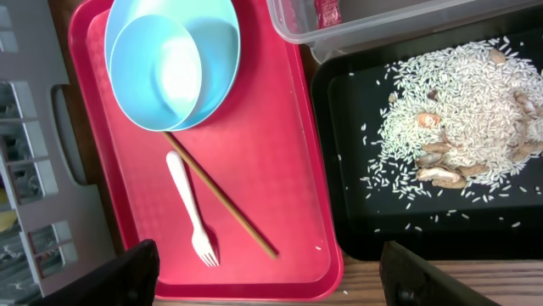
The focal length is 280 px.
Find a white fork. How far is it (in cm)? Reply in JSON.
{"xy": [200, 239], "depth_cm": 34.9}
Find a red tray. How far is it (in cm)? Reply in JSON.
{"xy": [253, 144], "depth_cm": 31.6}
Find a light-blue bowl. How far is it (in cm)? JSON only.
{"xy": [155, 65], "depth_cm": 33.7}
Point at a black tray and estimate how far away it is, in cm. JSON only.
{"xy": [349, 99], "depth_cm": 27.3}
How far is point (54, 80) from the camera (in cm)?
38.1
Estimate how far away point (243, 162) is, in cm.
32.3
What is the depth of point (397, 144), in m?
0.26
